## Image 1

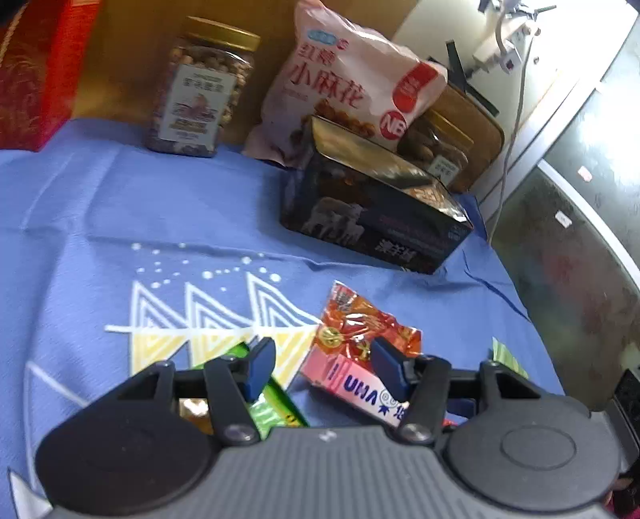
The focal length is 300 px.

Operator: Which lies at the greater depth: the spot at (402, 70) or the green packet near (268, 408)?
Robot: the spot at (402, 70)
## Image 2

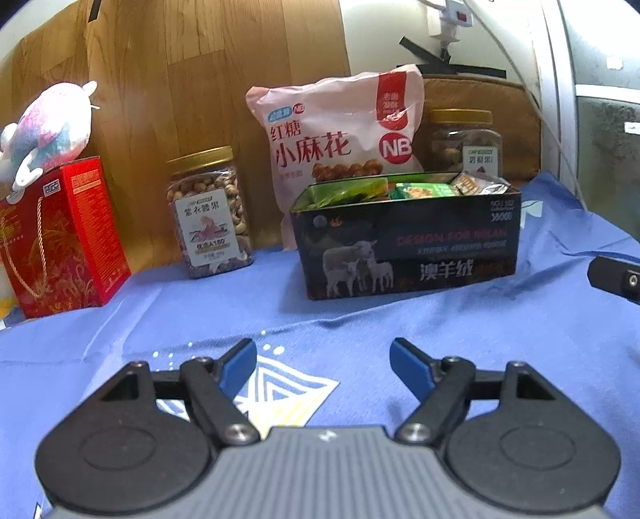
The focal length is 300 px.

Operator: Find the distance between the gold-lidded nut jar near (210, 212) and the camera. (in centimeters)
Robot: about 32.8 cm
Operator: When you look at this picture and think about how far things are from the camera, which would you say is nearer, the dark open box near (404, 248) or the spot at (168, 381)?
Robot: the spot at (168, 381)
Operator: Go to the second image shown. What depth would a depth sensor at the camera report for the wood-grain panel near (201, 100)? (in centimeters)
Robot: about 34.5 cm
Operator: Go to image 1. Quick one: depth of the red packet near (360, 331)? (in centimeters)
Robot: about 22.5 cm
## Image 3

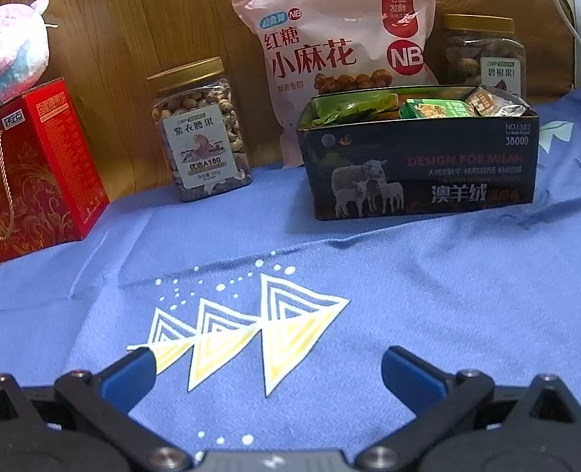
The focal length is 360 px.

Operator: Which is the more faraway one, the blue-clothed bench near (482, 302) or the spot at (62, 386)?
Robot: the blue-clothed bench near (482, 302)
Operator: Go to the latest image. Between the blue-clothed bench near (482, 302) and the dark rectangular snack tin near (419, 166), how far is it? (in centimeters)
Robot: about 12.1 cm
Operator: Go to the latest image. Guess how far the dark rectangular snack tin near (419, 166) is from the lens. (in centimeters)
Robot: about 27.1 cm
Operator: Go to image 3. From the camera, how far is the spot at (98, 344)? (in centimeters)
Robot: about 21.9 cm
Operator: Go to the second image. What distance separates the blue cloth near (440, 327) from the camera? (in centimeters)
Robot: about 19.9 cm
